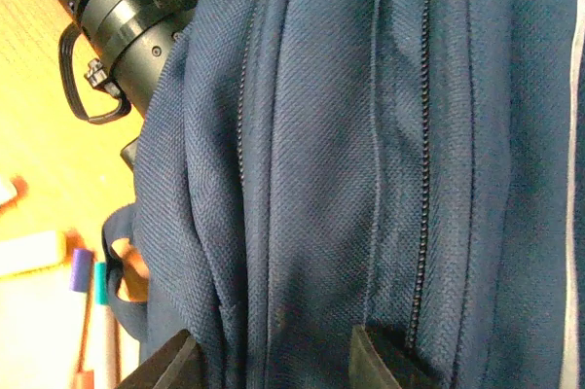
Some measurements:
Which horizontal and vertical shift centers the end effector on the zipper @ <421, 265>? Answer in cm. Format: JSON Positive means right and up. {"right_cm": 3.1, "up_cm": 2.6}
